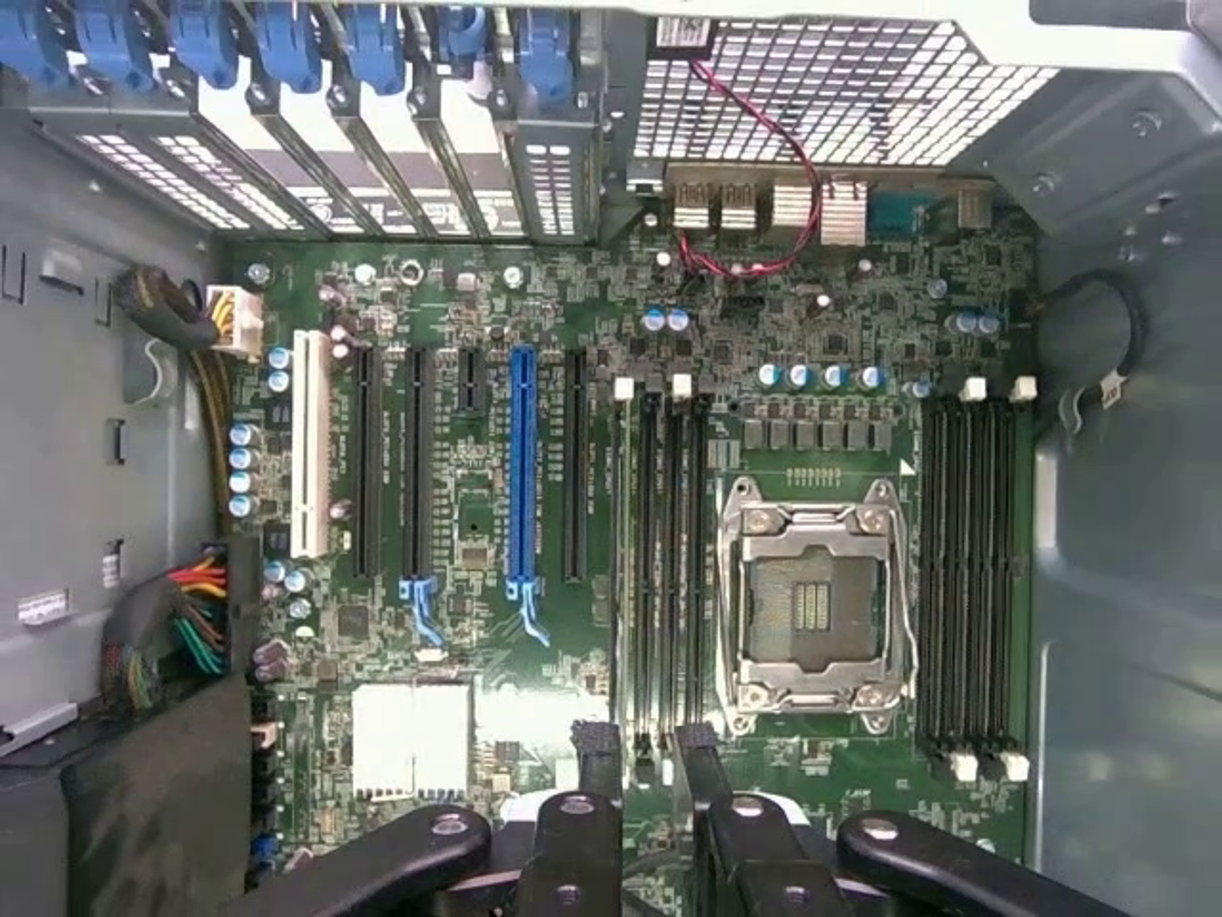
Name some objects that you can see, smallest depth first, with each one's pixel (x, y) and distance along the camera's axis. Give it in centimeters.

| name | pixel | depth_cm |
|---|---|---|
| blue plastic latch | [113, 42] | 17.4 |
| blue plastic latch | [203, 39] | 17.5 |
| blue plastic latch | [287, 41] | 17.6 |
| blue plastic latch | [545, 35] | 17.7 |
| blue plastic latch | [377, 56] | 17.9 |
| blue plastic latch | [463, 37] | 18.2 |
| multicolored wire bundle | [203, 585] | 26.5 |
| white PCI slot | [312, 348] | 28.5 |
| black cable | [1070, 407] | 28.9 |
| black PCIe slot | [367, 402] | 29.2 |
| black RAM slot | [472, 365] | 29.4 |
| black RAM slot | [417, 442] | 29.5 |
| blue PCIe slot | [522, 486] | 29.7 |
| black PCIe slot | [577, 405] | 30.0 |
| green motherboard | [535, 457] | 30.0 |
| black PCIe slot | [646, 467] | 30.2 |
| black PCIe slot | [671, 539] | 30.3 |
| black PCIe slot | [697, 516] | 30.3 |

